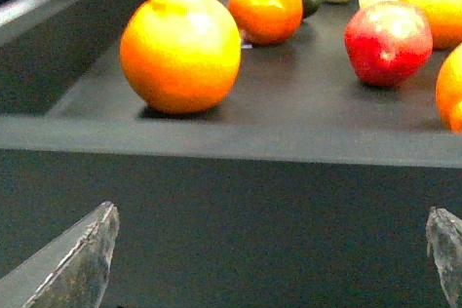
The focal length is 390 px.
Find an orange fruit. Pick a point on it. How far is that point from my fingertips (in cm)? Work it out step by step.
Where the fingertips would meet: pixel (271, 218), depth ≈ 10.2 cm
Orange fruit: pixel (180, 40), depth ≈ 25.1 cm
Ahead = object depth − fingertip depth = 25.1 − 10.2 = 14.9 cm
Right of the fingertips ≈ -4.6 cm
Down from the fingertips ≈ -8.4 cm
Straight-line distance = √(ahead² + right² + down²) = √(14.9² + (-4.6)² + (-8.4)²) = 17.7 cm
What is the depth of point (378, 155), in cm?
14.9
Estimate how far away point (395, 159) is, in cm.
14.4
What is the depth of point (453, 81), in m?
0.23
